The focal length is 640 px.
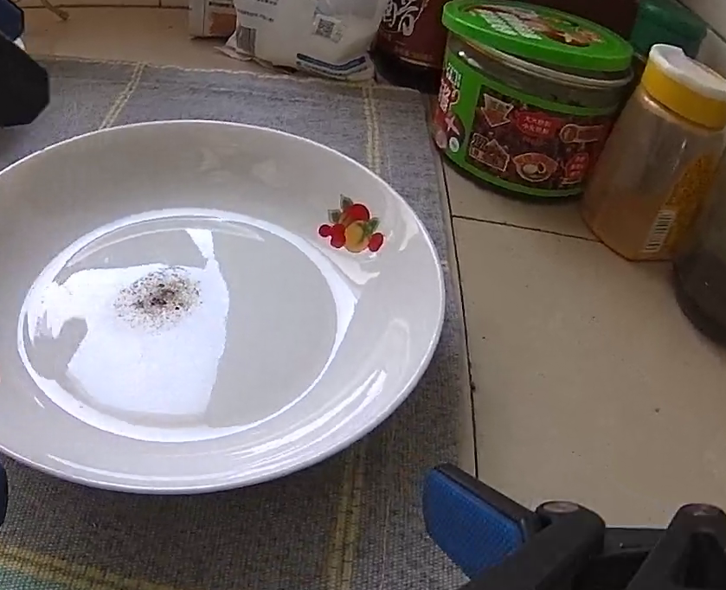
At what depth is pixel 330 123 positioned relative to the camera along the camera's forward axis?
0.349 meters

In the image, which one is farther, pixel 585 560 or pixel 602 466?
pixel 602 466

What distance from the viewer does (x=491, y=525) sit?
10.7cm

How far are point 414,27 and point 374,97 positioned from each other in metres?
0.054

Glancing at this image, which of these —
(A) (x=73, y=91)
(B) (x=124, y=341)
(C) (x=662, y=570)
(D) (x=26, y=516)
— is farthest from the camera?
(A) (x=73, y=91)

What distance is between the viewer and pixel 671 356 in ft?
0.854

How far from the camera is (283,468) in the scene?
15.0 cm

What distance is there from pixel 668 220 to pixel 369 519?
20.9 cm

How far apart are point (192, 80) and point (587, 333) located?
267 mm

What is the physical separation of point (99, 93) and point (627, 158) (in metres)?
0.294

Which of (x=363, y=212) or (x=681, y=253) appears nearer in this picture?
(x=363, y=212)

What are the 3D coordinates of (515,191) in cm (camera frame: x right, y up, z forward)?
(7.9, 5.2, 32.1)

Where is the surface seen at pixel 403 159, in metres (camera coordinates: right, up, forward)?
(0.023, 0.070, 0.332)

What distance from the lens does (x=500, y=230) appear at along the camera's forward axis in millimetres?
302

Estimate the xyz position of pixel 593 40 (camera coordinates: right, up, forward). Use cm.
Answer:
(12.4, 12.9, 30.0)

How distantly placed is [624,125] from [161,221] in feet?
0.730

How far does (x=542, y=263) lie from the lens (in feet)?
0.953

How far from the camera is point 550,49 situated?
0.271 meters

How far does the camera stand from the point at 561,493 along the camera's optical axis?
20.3cm

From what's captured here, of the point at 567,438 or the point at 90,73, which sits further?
the point at 90,73

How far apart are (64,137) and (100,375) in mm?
172

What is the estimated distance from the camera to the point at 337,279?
242mm

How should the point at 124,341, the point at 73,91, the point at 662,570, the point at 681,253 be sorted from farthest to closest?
the point at 73,91
the point at 681,253
the point at 124,341
the point at 662,570
